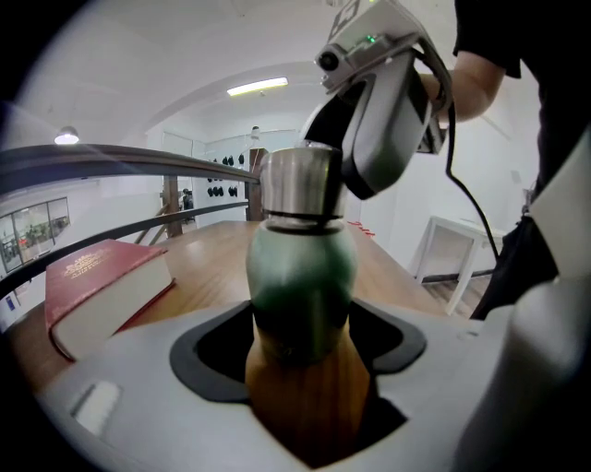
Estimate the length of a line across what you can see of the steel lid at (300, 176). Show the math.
Real size ≈ 3.8 cm
Edge pixels: (298, 146), (304, 219)
Size in the image = √((304 − 298)² + (219 − 146)²) = 73 px
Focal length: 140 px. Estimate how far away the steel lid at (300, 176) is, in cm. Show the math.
Depth = focal length × real size / size in the image = 140 × 3.8 / 73 = 7.3 cm
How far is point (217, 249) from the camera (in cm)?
28.9
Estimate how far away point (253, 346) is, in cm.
9.3
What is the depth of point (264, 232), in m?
0.08
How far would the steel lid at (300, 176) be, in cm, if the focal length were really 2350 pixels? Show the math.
Depth = focal length × real size / size in the image = 2350 × 3.8 / 73 = 122.3 cm
